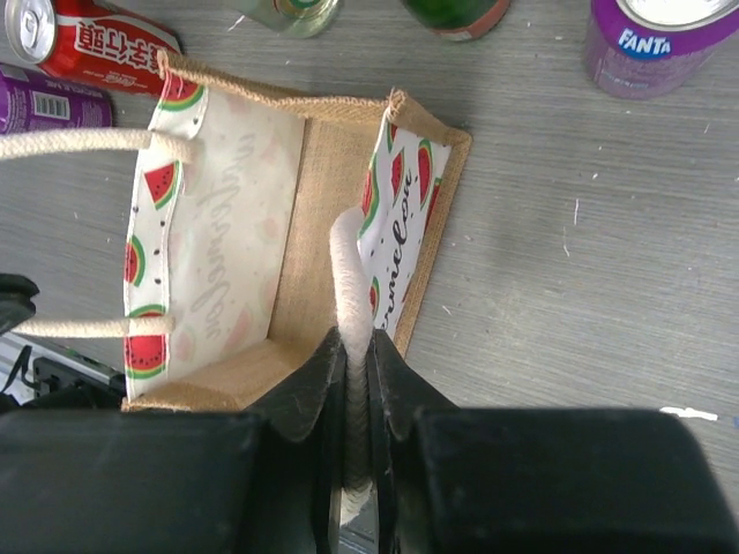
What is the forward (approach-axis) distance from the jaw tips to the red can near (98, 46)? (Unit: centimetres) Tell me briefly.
26.4 cm ahead.

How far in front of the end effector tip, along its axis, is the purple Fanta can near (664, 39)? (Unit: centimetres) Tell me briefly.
Something like 10.9 cm.

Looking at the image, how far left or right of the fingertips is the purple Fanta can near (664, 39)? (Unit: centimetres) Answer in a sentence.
It comes to 12.3 cm to the right.

